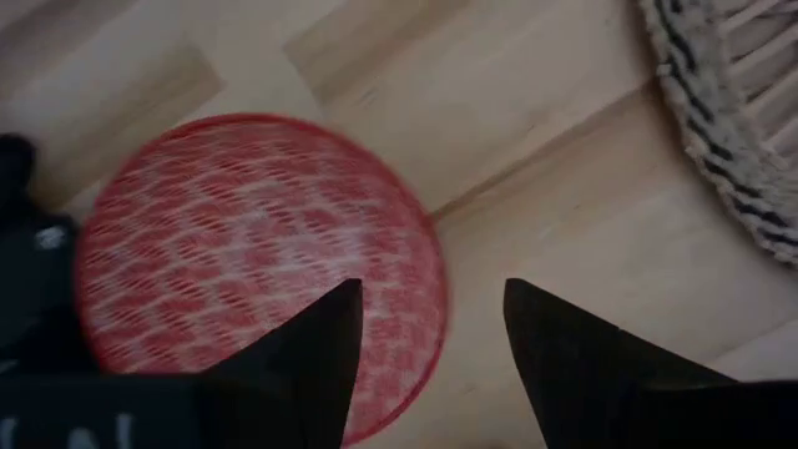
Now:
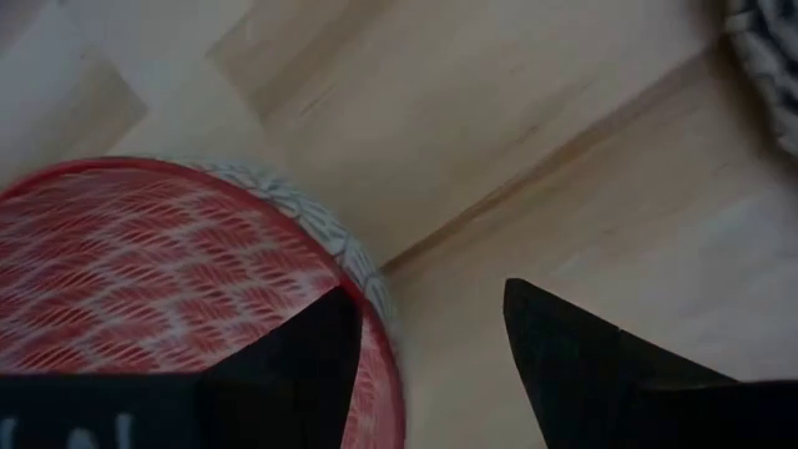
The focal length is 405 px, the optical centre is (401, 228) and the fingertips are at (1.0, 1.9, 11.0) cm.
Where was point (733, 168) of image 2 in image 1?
[659, 169]
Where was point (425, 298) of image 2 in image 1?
[445, 251]
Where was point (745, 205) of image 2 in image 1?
[665, 194]
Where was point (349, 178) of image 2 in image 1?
[391, 155]
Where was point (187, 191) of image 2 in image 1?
[266, 154]
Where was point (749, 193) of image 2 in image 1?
[668, 186]
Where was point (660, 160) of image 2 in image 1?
[611, 159]
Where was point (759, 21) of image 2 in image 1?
[675, 70]
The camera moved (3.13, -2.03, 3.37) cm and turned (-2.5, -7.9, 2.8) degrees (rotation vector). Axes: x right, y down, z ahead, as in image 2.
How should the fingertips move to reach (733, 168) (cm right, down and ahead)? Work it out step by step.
Same point in image 1: (659, 169)
Lens distortion: small
Without the rotation = (659, 169) rotated by (2.5, 7.9, -2.8) degrees = (744, 128)
Parallax in y = 128 − 168 = -40 px
Pixels from centre = 128 − 228 = -100 px
Depth = (focal length × move down − pixels from centre × move ahead) ÷ parallax = (405 × (-2.03) − (-100) × 3.37) ÷ (-40) = (-822.15 − (-337)) ÷ (-40) = -485.15 ÷ (-40) = 12.1 cm
Right of the camera ≈ 10.1 cm
Down from the camera ≈ -1.8 cm
Offset = (right, down, depth) − fingertips = (10.1, -1.8, 12.1) − (1.0, 1.9, 11.0) = (9.1, -3.7, 1.1) cm
Would closing now pinch that exact spot? no
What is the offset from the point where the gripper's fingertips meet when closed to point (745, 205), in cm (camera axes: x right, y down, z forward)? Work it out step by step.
Same point in image 1: (665, 194)
Lens distortion: small
Without the rotation = (665, 194) rotated by (2.5, 7.9, -2.8) degrees = (752, 156)
Parallax in y = 156 − 205 = -49 px
Pixels from centre = 156 − 228 = -72 px
Depth = (focal length × move down − pixels from centre × move ahead) ÷ parallax = (405 × (-2.03) − (-72) × 3.37) ÷ (-49) = (-822.15 − (-242.64)) ÷ (-49) = -579.51 ÷ (-49) = 11.8 cm
Right of the camera = (x − centre x) × depth ÷ focal length = (745 − 401) × 11.8 ÷ 405 = 10.0 cm
Down from the camera = (y − centre y) × depth ÷ focal length = (205 − 228) × 11.8 ÷ 405 = -0.7 cm
Offset = (right, down, depth) − fingertips = (10.0, -0.7, 11.8) − (1.0, 1.9, 11.0) = (9.0, -2.6, 0.8) cm
Would closing now pinch that exact spot? no
